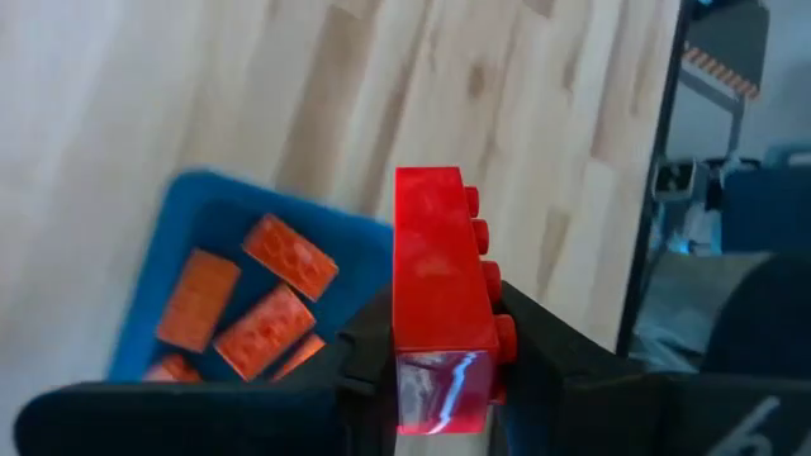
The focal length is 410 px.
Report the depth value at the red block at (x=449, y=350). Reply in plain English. The depth is 76 mm.
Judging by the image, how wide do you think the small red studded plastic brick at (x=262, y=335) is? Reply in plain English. It measures about 37 mm.
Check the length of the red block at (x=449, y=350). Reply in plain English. Roughly 69 mm at its longest.
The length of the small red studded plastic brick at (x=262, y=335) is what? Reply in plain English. Around 64 mm, longest side.
